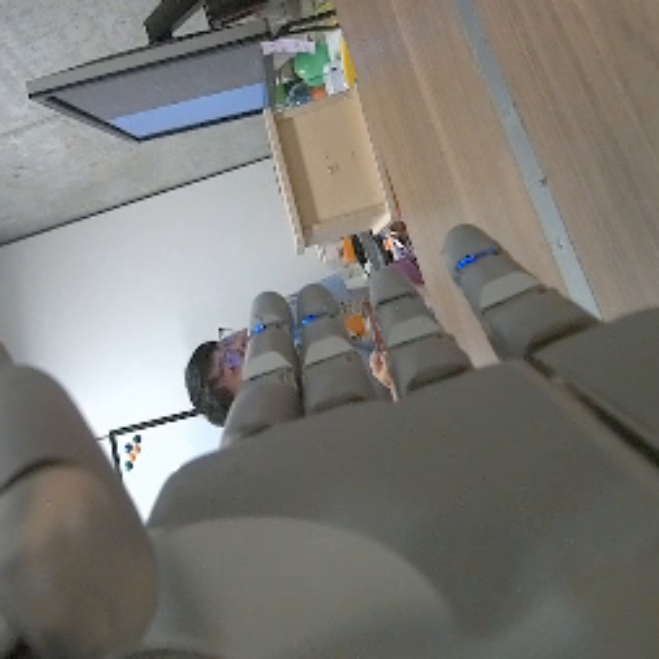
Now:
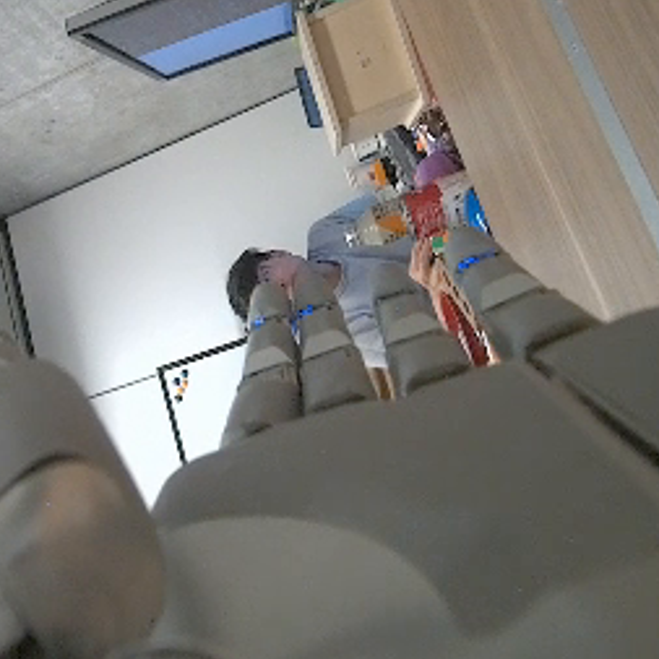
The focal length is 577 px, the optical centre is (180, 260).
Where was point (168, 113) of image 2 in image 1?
[141, 168]
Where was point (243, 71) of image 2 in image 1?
[219, 136]
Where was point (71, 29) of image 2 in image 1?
[38, 92]
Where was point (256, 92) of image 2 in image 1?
[232, 155]
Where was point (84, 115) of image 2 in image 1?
[55, 164]
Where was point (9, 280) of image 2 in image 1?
out of view
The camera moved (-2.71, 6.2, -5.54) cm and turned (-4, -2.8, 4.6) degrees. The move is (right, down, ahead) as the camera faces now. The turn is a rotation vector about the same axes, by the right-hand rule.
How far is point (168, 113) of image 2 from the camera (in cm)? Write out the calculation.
Same point in image 1: (141, 168)
Lens distortion: small, but non-square pixels can throw off triangulation
Depth by eye ≈ 232.4 cm
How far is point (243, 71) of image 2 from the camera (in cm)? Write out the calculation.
Same point in image 1: (219, 136)
Lens distortion: small, but non-square pixels can throw off triangulation
Depth by eye ≈ 219.3 cm
